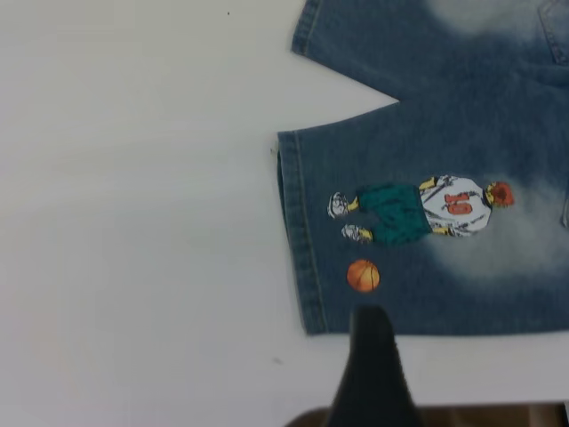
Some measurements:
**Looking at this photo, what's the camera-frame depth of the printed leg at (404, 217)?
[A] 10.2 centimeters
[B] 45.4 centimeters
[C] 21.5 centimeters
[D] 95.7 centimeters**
B

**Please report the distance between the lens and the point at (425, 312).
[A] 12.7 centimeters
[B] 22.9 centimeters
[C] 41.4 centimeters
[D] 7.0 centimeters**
C

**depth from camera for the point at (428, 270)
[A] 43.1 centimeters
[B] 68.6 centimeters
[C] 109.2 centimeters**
A

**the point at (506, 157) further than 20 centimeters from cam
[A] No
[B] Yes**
B

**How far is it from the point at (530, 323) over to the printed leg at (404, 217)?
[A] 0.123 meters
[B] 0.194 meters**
A

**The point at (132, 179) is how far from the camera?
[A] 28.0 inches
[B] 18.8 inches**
B

